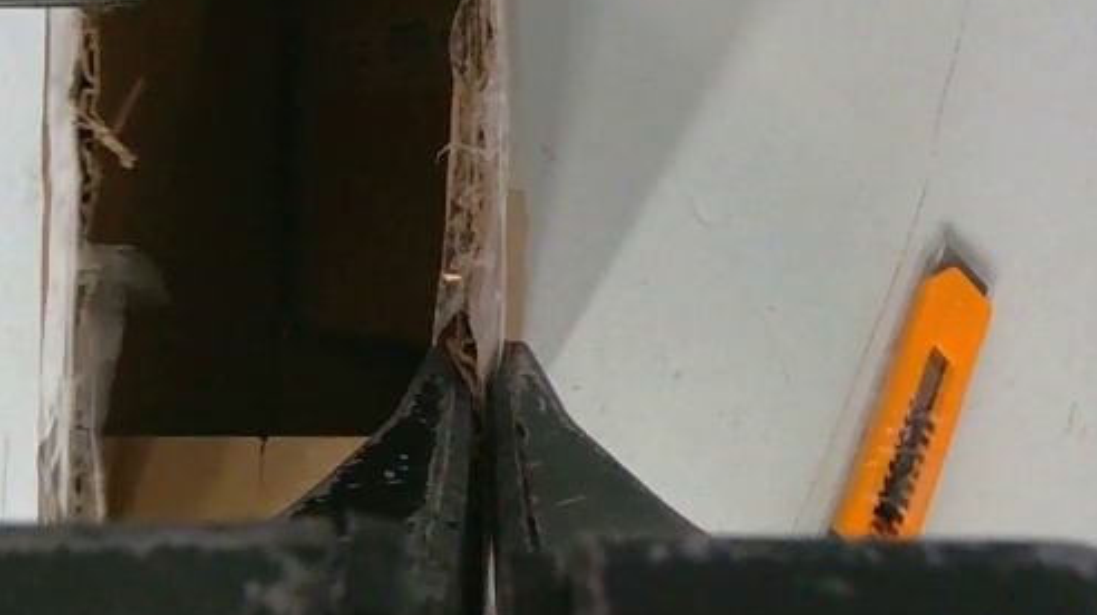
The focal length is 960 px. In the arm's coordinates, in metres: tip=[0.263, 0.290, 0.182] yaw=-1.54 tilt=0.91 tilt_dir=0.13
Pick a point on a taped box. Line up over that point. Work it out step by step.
Taped box: pixel (279, 103)
Spot straight below the gripper: (557, 313)
Gap right in the picture ≈ -0.064 m
Gap up in the picture ≈ 0.058 m
Picture right, in the arm's axes = (cos(yaw), sin(yaw)) = (cos(-1.54), sin(-1.54)) = (0.031, -1.000)
Picture up, in the arm's axes = (-sin(yaw), cos(yaw)) = (1.000, 0.031)
Move = gap right · picture right + gap up · picture up = -0.064 · (0.031, -1.000) + 0.058 · (1.000, 0.031) = (0.056, 0.066) m
New position = tip + move = (0.263, 0.290) + (0.056, 0.066) = (0.319, 0.356) m
Length of the move = √(0.056² + 0.066²) = 0.087 m
Lined up to begin with (within 0.02 m)? 0.087 ≥ 0.02, so no
